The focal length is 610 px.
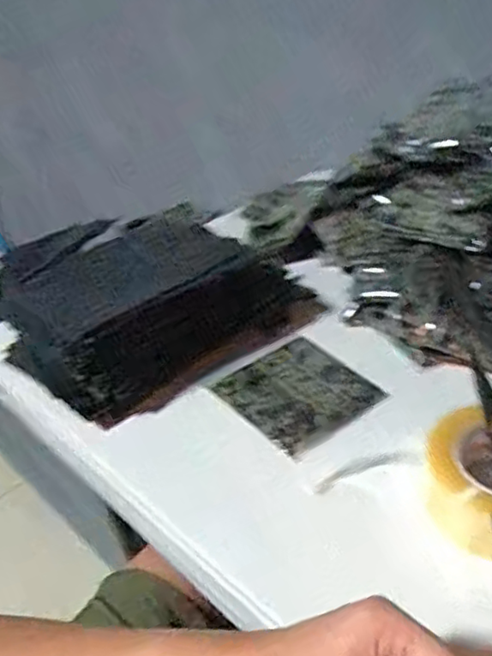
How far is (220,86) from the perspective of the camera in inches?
29.47

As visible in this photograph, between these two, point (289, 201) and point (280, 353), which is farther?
point (289, 201)

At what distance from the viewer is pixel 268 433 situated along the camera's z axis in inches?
21.27

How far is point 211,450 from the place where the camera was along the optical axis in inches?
20.92

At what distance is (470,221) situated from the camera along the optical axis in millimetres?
616

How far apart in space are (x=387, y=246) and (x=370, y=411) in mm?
193

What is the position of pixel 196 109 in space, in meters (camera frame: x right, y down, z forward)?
(-0.057, -0.266, 0.788)

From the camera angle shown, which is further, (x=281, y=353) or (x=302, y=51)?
(x=302, y=51)

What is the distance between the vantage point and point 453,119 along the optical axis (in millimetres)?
680

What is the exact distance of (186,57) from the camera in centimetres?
67.6

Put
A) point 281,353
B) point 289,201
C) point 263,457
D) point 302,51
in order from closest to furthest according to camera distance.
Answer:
point 263,457 < point 281,353 < point 302,51 < point 289,201

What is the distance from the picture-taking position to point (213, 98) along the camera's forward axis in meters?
0.759

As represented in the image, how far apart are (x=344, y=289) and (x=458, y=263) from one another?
0.173 m

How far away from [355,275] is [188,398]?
0.235 m

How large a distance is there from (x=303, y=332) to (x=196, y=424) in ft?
0.588

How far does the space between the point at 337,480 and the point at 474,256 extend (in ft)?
0.897

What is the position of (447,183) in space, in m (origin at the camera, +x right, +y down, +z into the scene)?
(0.210, -0.151, 0.634)

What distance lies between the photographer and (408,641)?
293mm

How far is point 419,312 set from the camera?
23.02 inches

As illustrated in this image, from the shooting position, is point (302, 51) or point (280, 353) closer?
point (280, 353)

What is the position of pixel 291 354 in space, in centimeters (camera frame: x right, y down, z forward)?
(4.6, 2.8, 62.7)

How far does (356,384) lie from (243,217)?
1.120 feet

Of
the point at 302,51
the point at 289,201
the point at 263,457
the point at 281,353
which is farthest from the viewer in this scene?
the point at 289,201
